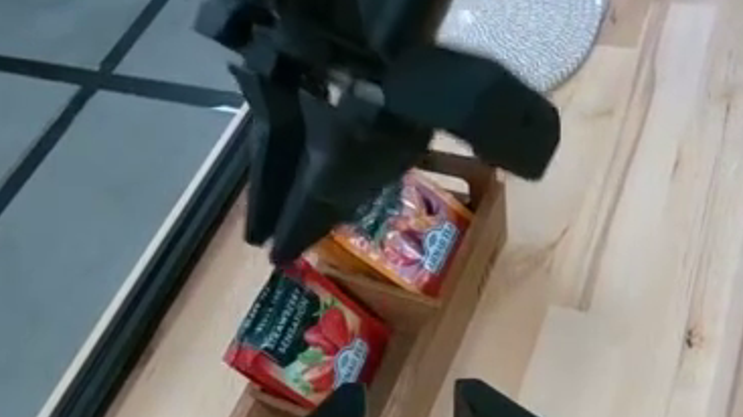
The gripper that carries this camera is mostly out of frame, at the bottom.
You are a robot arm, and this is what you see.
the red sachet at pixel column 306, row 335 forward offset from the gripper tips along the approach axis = 20.5 centimetres
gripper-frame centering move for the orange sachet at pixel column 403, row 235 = 1.5 centimetres right, 3.1 centimetres down
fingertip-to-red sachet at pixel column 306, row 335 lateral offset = 3.5 centimetres left
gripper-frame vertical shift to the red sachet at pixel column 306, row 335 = 7.3 centimetres down
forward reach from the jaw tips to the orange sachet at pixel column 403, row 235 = 24.0 centimetres
